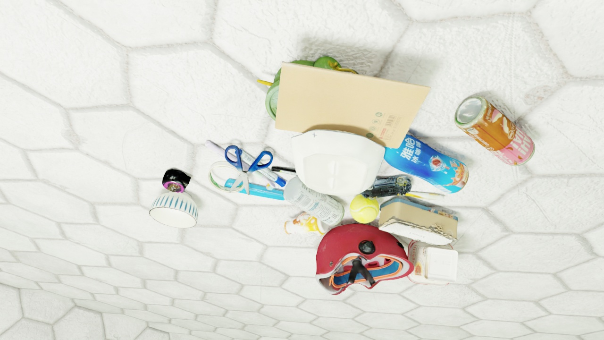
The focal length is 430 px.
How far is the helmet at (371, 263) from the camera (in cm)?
108.6
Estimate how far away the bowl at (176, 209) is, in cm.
107.6
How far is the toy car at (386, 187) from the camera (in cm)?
90.4
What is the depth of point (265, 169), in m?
0.913
